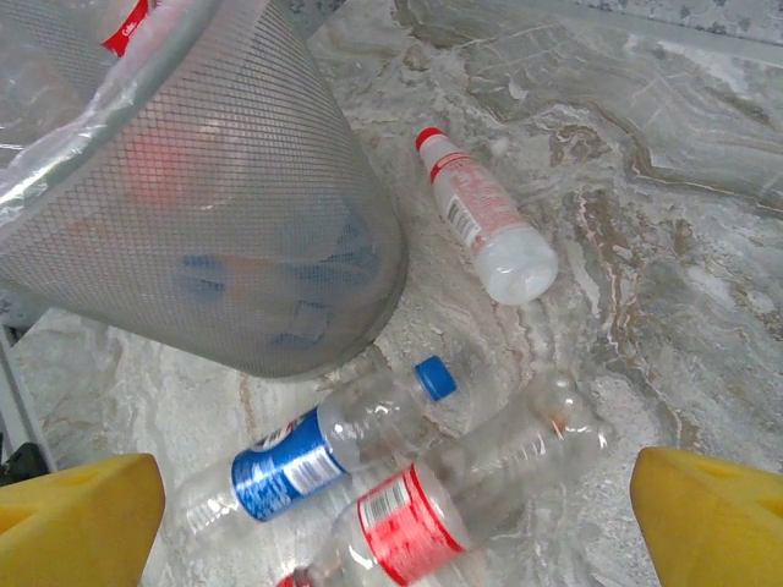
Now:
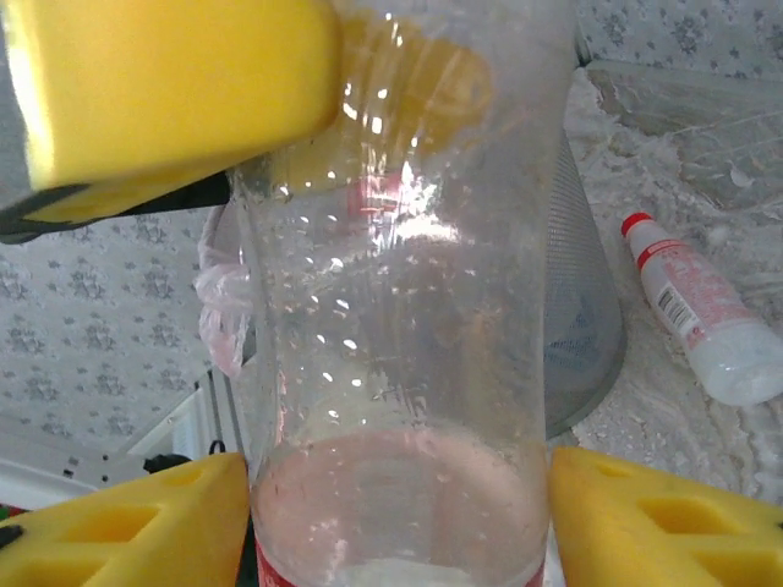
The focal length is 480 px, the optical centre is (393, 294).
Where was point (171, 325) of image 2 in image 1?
out of view
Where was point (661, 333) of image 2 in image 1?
[455, 246]
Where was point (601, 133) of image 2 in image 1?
[396, 46]
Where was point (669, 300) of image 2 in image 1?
[456, 212]
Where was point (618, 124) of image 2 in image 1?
[411, 36]
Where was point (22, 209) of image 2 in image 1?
moved
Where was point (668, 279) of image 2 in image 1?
[454, 191]
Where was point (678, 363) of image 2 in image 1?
[469, 273]
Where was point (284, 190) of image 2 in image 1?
moved
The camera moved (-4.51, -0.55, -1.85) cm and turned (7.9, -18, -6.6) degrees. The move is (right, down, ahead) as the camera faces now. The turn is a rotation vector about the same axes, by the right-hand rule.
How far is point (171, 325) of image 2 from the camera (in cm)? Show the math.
Same point in image 1: out of view, so can't triangulate
Depth ≈ 71.9 cm
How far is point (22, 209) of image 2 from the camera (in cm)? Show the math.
Same point in image 1: it moved, so can't triangulate
Depth ≈ 6.4 cm
